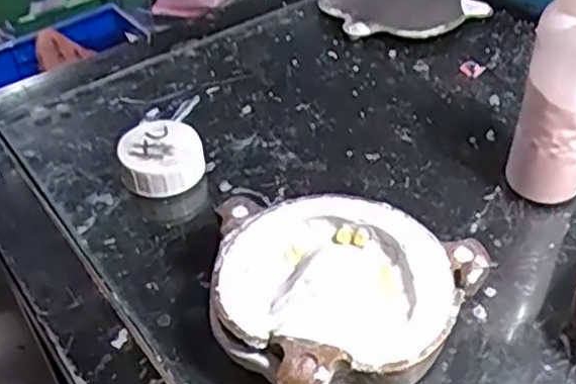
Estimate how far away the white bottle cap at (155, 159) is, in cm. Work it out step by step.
Endpoints: (117, 158), (205, 158)
Physical size ≈ 4.6 cm
Size in the image = 205 − 117 = 88 px
Focal length ≈ 730 px
Depth = focal length × physical size / size in the image = 730 × 4.6 / 88 = 38.2 cm
